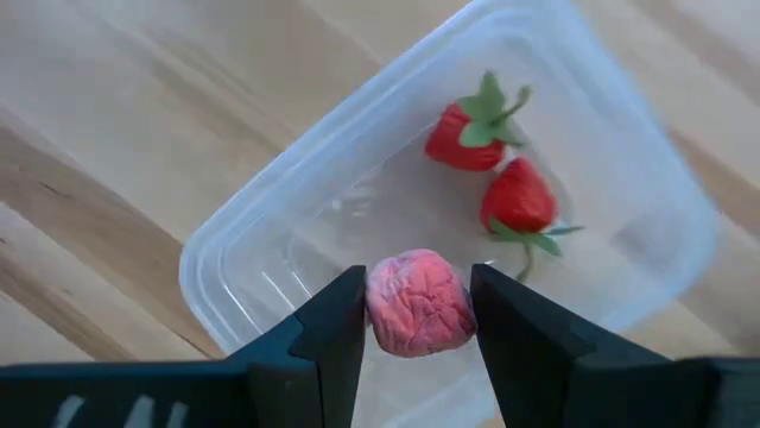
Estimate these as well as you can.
gripper pushed 4.3 centimetres where it points... still short of the tupperware seen at (352,201)? Return a boolean.
Answer: True
Would you say the tupperware seen at (352,201) is left or right of the gripper?
Answer: Left.
